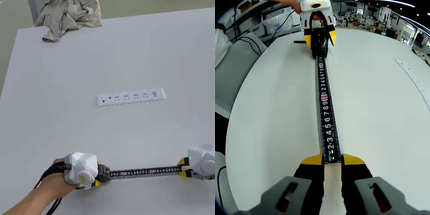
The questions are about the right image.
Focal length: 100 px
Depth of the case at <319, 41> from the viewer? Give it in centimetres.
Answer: ~20.0 cm
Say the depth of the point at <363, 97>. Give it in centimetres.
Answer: ~17.1 cm
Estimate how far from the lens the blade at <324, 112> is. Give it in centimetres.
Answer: ~14.6 cm
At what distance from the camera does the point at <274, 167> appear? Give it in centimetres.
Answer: ~11.6 cm
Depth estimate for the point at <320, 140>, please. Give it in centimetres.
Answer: ~13.6 cm
